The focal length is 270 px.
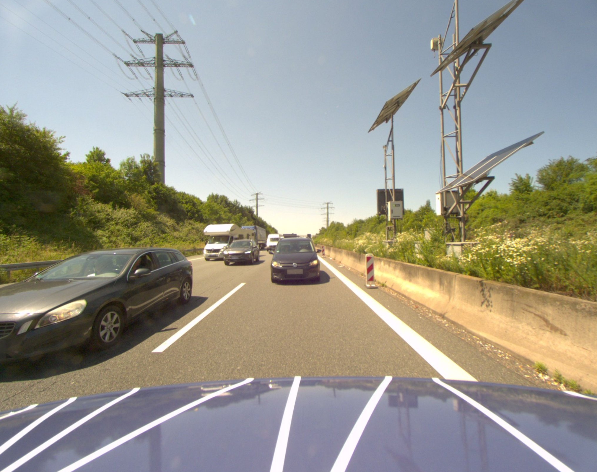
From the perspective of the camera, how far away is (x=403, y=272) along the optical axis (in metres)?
7.15

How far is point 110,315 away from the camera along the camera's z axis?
418 cm

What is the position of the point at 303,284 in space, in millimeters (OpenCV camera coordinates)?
(179, 1780, 9873)

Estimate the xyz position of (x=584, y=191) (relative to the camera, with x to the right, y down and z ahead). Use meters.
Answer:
(29.94, -4.56, 28.33)

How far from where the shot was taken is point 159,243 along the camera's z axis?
2992 cm

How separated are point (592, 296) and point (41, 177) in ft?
94.1

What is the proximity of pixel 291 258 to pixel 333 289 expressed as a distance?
1887mm

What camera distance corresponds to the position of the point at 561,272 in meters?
3.35

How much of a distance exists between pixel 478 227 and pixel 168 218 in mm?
46596

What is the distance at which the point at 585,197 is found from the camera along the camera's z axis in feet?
86.2

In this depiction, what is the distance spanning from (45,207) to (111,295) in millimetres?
23822

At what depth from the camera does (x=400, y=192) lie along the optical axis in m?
11.5

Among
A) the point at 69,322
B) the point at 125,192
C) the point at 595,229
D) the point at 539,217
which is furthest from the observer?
the point at 125,192

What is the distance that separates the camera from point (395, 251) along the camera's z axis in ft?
32.0

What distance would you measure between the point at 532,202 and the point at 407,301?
3593 cm

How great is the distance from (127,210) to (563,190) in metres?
50.6

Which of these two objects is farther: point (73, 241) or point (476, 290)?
point (73, 241)

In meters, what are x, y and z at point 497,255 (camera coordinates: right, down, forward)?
(3.24, 0.33, 4.37)

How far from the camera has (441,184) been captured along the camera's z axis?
6.45m

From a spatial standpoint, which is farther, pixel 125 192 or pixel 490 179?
pixel 125 192

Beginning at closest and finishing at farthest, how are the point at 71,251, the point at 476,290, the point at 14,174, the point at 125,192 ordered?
the point at 476,290
the point at 71,251
the point at 14,174
the point at 125,192

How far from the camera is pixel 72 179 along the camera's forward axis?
2850cm

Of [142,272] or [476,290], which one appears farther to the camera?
[142,272]
